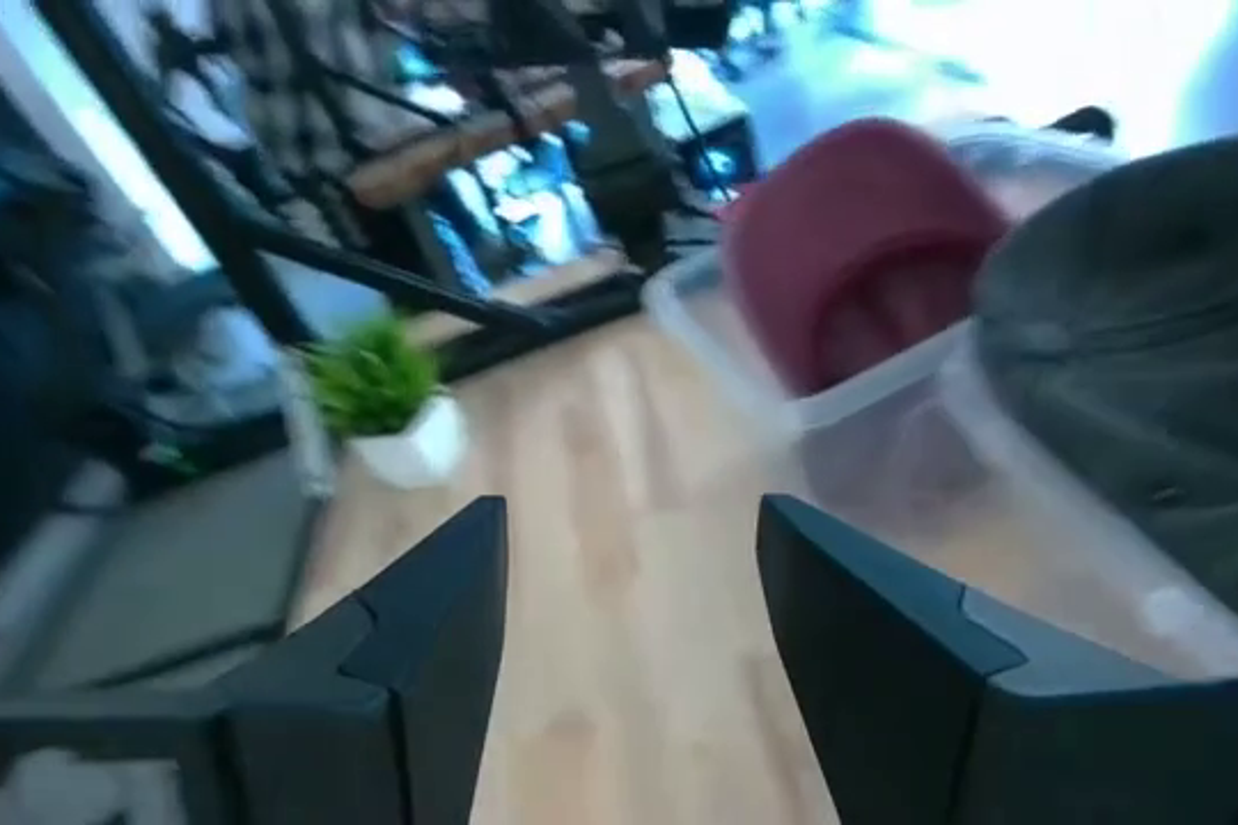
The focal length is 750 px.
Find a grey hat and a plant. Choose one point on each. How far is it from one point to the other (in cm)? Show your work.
Grey hat: at (1142, 299), depth ≈ 28.3 cm
Plant: at (374, 374), depth ≈ 60.3 cm
Gap in the image plane ≈ 38.1 cm
Depth gap = 60.3 − 28.3 = 32.0 cm
Distance = √(gap in the image plane² + depth gap²) = √(38.1² + 32.0²) = 49.8 cm
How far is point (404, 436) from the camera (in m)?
0.621
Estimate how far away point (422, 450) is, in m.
0.636
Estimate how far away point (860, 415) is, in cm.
36.3
